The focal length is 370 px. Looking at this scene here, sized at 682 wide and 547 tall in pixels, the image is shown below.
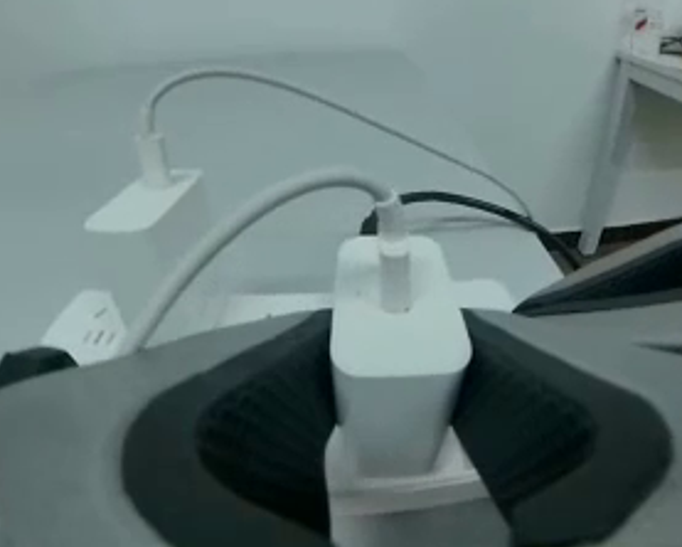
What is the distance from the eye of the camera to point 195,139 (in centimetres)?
43.3

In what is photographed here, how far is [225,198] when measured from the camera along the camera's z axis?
322 millimetres

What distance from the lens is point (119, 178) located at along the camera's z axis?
364mm

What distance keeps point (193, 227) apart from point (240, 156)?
259mm

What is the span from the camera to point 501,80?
35.26 inches

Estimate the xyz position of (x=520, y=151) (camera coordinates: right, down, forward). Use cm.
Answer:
(57.0, -35.9, 104.4)

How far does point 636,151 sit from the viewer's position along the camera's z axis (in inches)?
39.38

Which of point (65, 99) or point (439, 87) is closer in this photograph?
point (65, 99)

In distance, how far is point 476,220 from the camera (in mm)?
265

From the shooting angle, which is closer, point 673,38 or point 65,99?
point 65,99

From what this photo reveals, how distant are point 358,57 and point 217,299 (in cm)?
79.9

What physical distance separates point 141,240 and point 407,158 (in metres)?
0.283

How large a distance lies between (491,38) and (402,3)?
0.273 metres

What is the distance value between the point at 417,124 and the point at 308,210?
8.29 inches

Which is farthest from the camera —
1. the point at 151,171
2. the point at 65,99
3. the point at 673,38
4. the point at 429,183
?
the point at 673,38

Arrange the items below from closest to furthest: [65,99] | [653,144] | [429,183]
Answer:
[429,183], [65,99], [653,144]

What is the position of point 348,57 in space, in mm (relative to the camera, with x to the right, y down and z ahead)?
(7, -508, 785)

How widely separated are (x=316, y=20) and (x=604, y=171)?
1.058 meters

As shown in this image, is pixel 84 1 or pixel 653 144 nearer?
pixel 84 1

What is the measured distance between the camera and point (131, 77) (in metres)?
0.763

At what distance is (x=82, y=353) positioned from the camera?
0.167 metres

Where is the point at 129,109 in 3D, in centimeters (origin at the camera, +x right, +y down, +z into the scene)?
(-36.8, -24.9, 55.3)

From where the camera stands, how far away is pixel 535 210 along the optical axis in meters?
1.194
